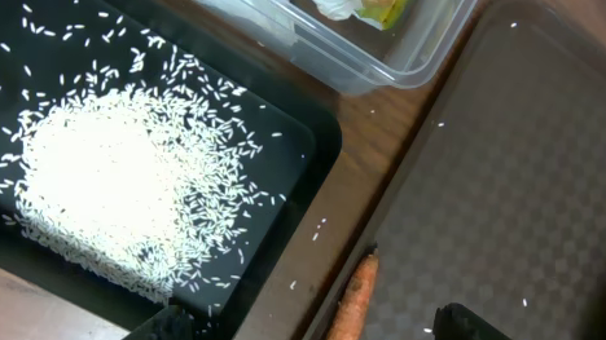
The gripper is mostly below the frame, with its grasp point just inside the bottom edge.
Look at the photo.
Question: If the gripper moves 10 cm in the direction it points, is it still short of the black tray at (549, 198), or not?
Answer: Yep

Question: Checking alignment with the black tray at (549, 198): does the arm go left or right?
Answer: right

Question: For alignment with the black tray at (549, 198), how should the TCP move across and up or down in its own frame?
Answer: Right by 20.7 cm and down by 10.2 cm

